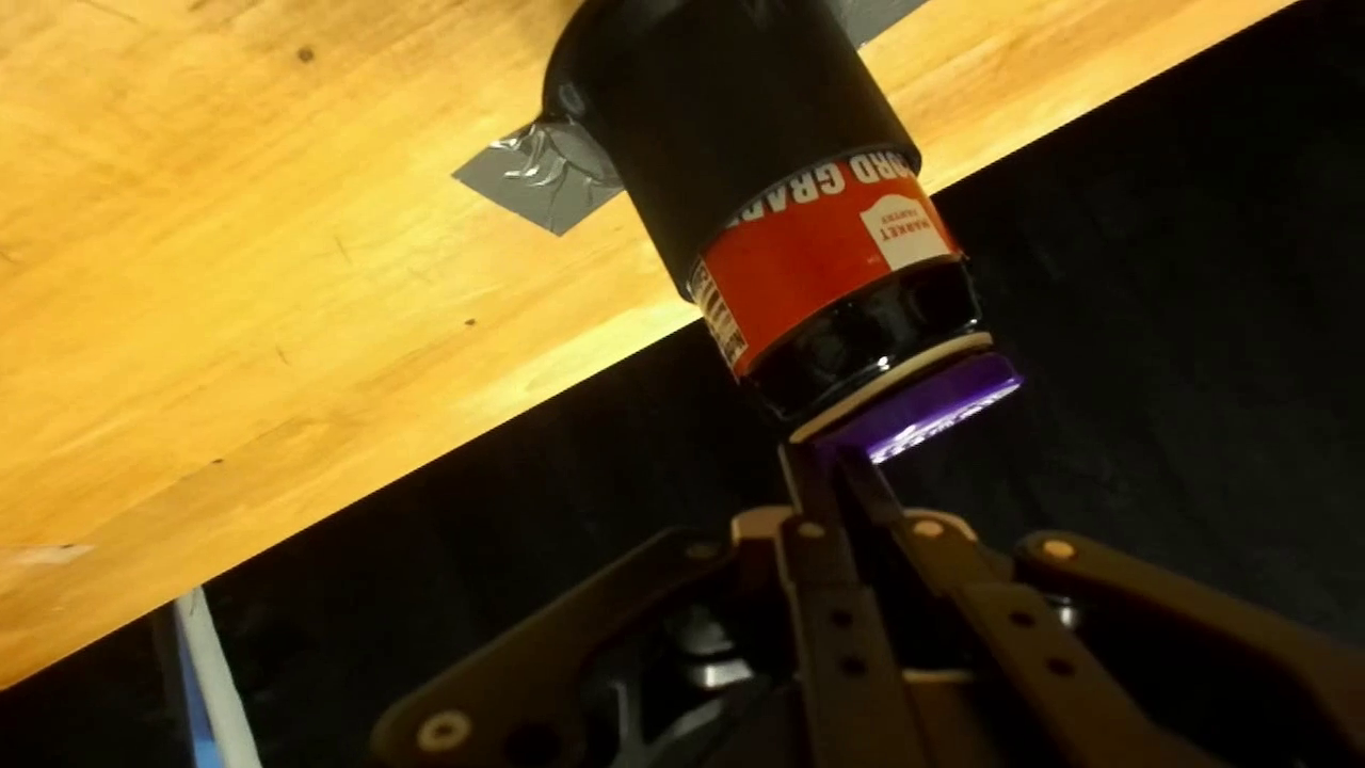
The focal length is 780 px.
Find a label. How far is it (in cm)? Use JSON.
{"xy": [840, 227], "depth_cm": 19.8}
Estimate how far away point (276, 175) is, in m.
0.215
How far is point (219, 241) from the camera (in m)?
0.229
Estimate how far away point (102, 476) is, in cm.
32.6
